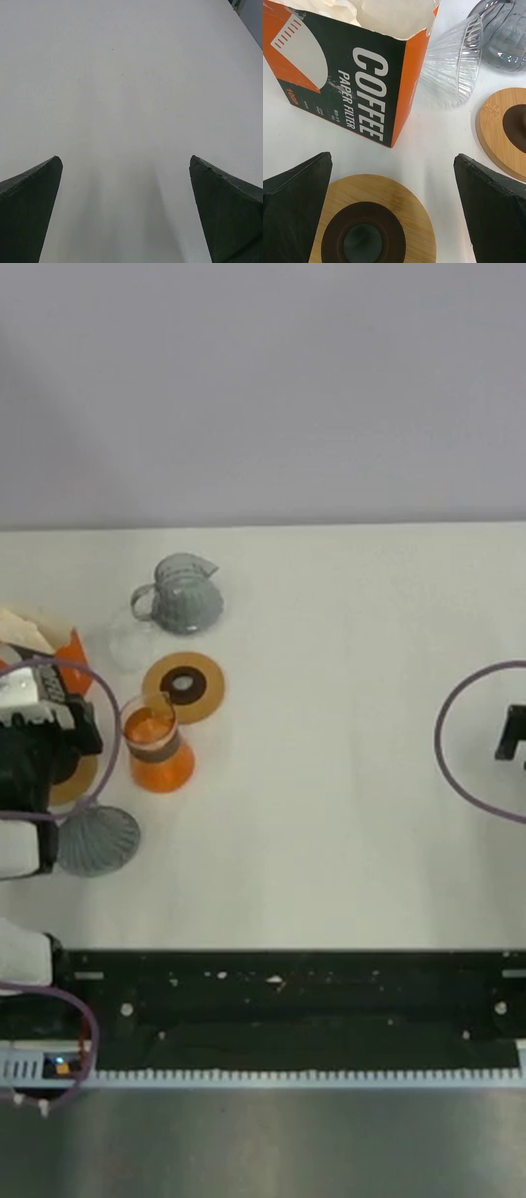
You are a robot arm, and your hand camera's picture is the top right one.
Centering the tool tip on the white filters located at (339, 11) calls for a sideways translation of 43 mm left.
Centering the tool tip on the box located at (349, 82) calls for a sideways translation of 35 mm left.
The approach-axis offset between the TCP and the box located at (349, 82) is 60 mm.
